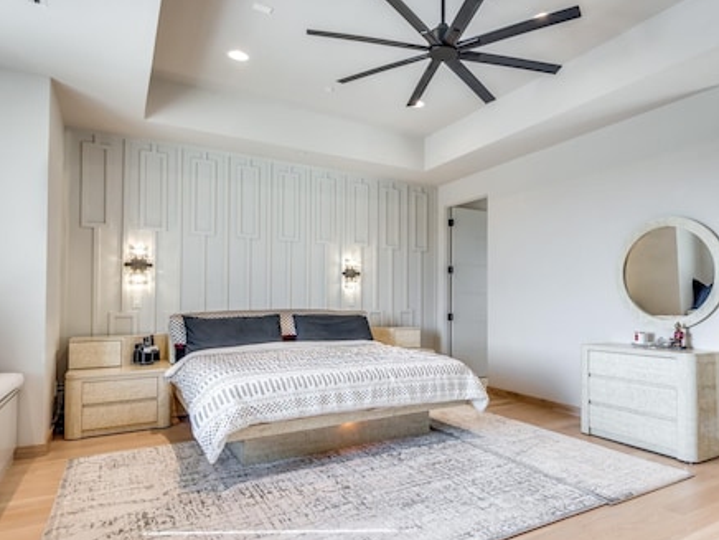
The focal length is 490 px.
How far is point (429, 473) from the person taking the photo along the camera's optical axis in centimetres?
311

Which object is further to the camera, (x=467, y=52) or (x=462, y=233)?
(x=462, y=233)

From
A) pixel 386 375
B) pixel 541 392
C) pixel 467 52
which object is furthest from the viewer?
pixel 541 392

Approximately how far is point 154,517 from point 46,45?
2.99m

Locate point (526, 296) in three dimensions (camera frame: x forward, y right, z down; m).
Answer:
(5.33, 1.92, 0.31)

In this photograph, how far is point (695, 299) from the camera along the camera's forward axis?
11.8 ft

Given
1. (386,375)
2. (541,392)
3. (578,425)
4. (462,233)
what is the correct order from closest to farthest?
(386,375) < (578,425) < (541,392) < (462,233)

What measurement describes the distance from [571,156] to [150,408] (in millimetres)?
4642

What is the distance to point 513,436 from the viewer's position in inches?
151

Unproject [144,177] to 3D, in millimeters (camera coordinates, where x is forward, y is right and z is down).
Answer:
(5298, -2137, -919)

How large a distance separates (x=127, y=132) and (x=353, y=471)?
396cm

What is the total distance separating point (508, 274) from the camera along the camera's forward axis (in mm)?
5626

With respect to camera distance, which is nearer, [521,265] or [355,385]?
[355,385]

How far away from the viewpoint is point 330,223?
20.0 ft

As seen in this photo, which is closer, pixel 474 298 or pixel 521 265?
pixel 521 265

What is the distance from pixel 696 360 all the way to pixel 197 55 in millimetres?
4520

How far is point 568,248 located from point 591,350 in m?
1.29

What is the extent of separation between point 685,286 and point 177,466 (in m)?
4.09

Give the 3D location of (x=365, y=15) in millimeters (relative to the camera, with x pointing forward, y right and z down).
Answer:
(3476, 63, -1753)

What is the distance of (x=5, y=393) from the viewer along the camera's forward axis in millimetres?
3306

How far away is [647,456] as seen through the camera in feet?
10.8

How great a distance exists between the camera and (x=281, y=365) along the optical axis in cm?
373

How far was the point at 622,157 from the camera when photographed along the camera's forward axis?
13.9 ft
